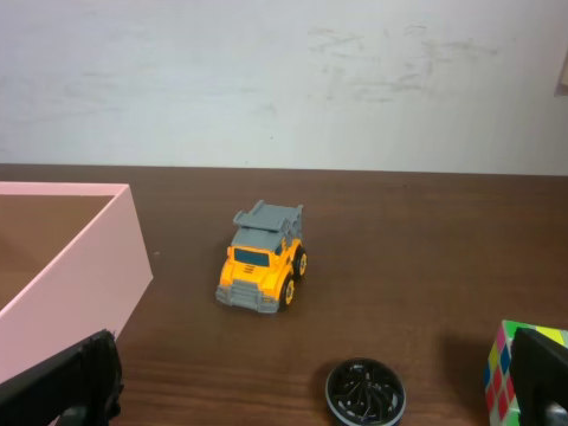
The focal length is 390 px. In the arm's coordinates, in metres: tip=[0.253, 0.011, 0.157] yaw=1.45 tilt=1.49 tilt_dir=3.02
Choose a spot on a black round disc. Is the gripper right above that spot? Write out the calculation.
Black round disc: pixel (366, 394)
Going straight down, the gripper lands: below the image
Error right in the image: about 0.039 m
Error up in the image: about 0.091 m
Image right, in the arm's axes = (cos(yaw), sin(yaw)) = (cos(1.45), sin(1.45)) = (0.121, 0.993)
Image up, in the arm's axes = (-sin(yaw), cos(yaw)) = (-0.993, 0.121)
Move = error right * image right + error up * image up = 0.039 * (0.121, 0.993) + 0.091 * (-0.993, 0.121) = (-0.086, 0.050) m
Goal = tip + move = (0.253, 0.011) + (-0.086, 0.050) = (0.167, 0.061) m
Distance to move = sqrt((-0.086)^2 + 0.050^2) = 0.099 m
Lined up (within 0.02 m)? 0.099 >= 0.02, so no
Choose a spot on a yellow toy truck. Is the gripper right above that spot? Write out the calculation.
Yellow toy truck: pixel (263, 269)
Going straight down, the gripper lands: below the image
Error right in the image: about -0.036 m
Error up in the image: about 0.194 m
Image right, in the arm's axes = (cos(yaw), sin(yaw)) = (cos(1.45), sin(1.45)) = (0.121, 0.993)
Image up, in the arm's axes = (-sin(yaw), cos(yaw)) = (-0.993, 0.121)
Move = error right * image right + error up * image up = -0.036 * (0.121, 0.993) + 0.194 * (-0.993, 0.121) = (-0.197, -0.012) m
Goal = tip + move = (0.253, 0.011) + (-0.197, -0.012) = (0.056, -0.001) m
Distance to move = sqrt((-0.197)^2 + (-0.012)^2) = 0.197 m
Lined up (within 0.02 m)? 0.197 >= 0.02, so no
